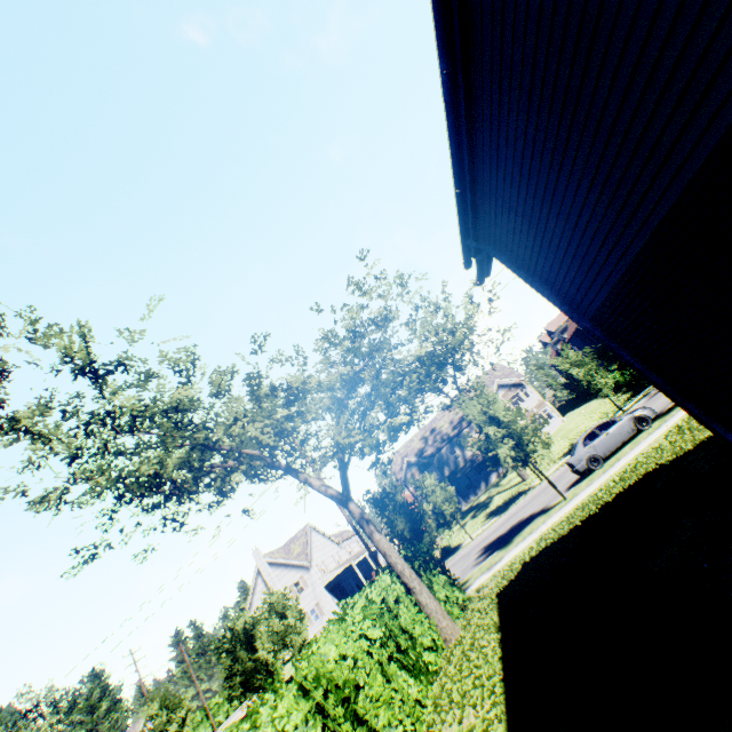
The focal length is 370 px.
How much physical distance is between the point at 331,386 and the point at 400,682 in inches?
358

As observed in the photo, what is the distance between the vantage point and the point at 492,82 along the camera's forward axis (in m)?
4.99

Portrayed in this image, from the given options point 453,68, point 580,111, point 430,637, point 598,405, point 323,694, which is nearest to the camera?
point 580,111

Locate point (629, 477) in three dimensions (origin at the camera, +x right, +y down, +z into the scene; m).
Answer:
(9.83, 4.16, 13.65)

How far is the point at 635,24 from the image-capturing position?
10.5ft

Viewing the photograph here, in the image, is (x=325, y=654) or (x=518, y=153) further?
(x=325, y=654)

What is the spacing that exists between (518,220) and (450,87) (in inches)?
108

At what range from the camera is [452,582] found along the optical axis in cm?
1497

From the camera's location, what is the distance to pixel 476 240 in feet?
29.8

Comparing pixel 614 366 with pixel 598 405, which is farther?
pixel 598 405

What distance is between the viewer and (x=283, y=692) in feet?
21.7

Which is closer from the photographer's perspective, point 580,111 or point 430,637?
point 580,111

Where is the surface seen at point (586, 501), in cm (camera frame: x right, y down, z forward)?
(922, 568, 1533)

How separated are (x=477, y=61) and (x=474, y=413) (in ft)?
56.4

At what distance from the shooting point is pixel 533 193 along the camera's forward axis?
6.02 m

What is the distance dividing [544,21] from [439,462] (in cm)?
4652

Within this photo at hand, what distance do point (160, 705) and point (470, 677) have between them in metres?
40.1

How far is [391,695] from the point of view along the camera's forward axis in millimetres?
7578

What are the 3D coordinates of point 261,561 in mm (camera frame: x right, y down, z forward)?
(-13332, 24842, 46625)

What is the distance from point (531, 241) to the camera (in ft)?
23.5

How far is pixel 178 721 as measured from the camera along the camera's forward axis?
32000mm

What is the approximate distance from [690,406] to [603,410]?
1257 inches

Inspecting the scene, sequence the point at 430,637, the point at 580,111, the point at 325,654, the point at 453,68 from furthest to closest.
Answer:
the point at 430,637, the point at 325,654, the point at 453,68, the point at 580,111
